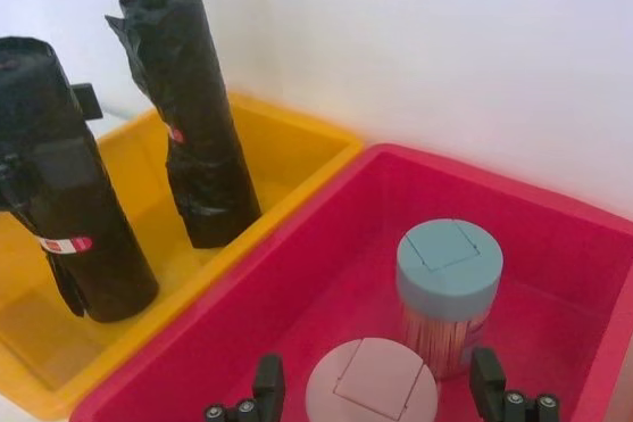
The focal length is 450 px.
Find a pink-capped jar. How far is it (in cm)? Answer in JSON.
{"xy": [369, 395], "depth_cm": 16.6}
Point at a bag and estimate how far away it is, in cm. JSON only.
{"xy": [59, 187], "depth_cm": 21.7}
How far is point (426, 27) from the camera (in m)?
0.255
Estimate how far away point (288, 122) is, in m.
0.339
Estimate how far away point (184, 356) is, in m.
0.212
